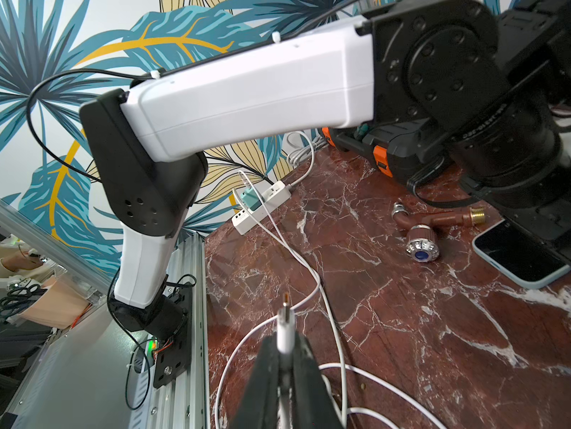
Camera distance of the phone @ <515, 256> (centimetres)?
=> approx. 26.6 cm
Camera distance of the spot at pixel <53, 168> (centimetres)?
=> approx. 57.4 cm
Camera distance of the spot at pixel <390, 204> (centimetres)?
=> approx. 41.9 cm
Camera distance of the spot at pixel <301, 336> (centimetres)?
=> approx. 8.8 cm
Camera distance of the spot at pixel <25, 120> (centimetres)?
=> approx. 52.2 cm
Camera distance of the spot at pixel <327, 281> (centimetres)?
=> approx. 38.2 cm
